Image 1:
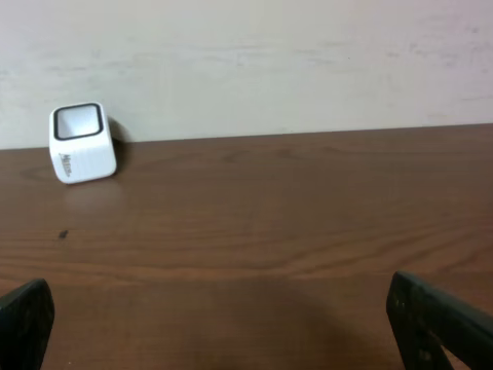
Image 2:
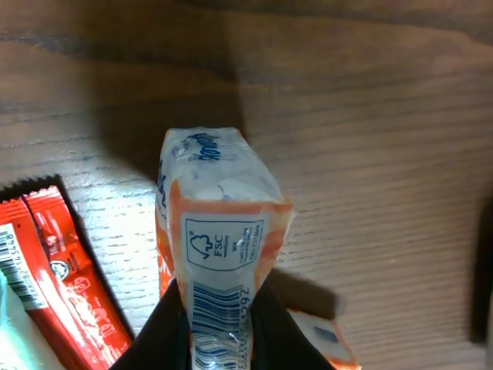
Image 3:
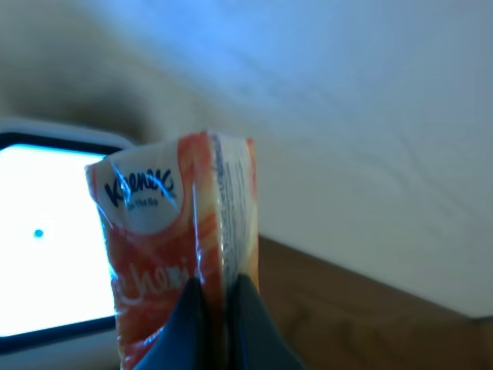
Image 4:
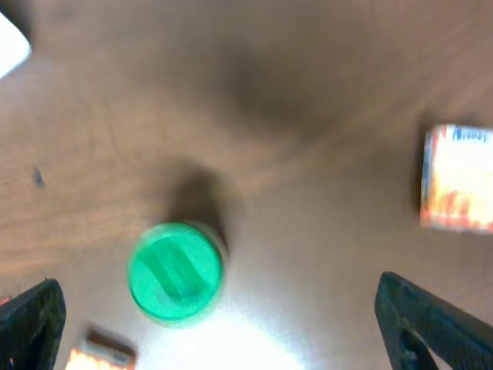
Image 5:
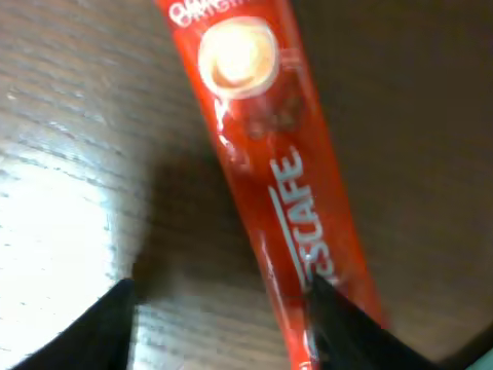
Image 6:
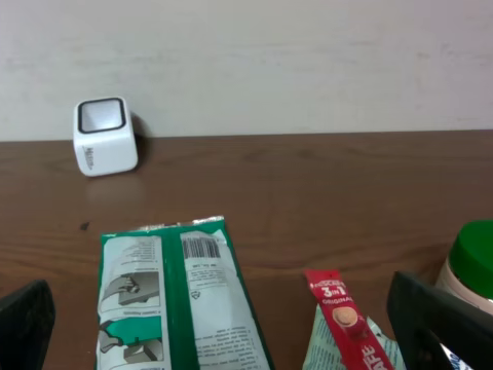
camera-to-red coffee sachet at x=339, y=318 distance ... 24.8cm
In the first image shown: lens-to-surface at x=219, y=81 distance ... 55.6cm
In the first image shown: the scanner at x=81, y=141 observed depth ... 45.3cm
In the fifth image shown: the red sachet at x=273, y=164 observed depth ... 8.9cm
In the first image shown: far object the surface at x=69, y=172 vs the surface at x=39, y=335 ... The surface at x=69, y=172
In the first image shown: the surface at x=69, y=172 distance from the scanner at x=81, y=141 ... 5.1cm
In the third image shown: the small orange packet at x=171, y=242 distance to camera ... 8.9cm
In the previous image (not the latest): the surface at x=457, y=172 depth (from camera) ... 11.0cm
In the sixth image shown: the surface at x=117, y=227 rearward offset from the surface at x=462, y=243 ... 14.1cm
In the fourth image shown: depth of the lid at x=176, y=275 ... 22.9cm
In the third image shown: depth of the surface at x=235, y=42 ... 15.8cm
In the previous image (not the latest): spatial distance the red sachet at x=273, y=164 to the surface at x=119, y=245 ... 4.9cm
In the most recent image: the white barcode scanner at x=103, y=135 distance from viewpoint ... 46.7cm
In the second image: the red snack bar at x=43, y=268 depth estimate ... 10.6cm
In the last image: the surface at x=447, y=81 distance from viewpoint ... 56.6cm
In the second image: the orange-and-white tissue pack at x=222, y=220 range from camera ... 7.1cm
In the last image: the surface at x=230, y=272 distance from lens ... 31.4cm
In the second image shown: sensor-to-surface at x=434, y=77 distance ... 11.9cm
